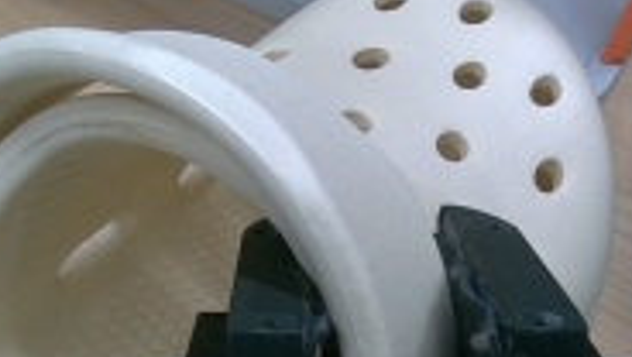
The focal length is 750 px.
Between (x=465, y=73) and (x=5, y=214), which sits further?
(x=465, y=73)

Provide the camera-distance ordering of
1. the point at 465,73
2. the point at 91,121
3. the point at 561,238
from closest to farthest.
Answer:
the point at 91,121
the point at 561,238
the point at 465,73

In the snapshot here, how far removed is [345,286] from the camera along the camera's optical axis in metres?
0.08

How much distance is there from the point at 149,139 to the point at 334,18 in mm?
90

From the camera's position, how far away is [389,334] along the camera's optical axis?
0.08 meters

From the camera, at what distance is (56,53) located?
0.10 meters

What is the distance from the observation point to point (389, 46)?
0.17 m

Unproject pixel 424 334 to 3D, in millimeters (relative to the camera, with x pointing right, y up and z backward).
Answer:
(13, -19, -88)

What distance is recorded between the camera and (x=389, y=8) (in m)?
0.19

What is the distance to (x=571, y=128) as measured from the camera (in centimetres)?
16.8

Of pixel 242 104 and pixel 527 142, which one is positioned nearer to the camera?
pixel 242 104

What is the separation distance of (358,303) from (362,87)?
92 mm

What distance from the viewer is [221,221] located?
169 millimetres

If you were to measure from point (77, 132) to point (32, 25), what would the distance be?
175 mm

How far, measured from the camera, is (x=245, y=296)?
8.3 centimetres

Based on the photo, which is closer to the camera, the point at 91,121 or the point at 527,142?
the point at 91,121

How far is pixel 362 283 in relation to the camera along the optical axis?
83 mm

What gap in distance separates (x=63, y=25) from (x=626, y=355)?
0.689 ft

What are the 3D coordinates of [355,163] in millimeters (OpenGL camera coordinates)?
(5, 2, -94)

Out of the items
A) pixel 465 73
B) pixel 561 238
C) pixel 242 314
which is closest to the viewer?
pixel 242 314

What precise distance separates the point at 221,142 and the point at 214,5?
0.630ft

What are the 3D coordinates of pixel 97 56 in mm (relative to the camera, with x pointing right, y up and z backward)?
(-27, 15, -95)

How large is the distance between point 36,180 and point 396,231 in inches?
2.47
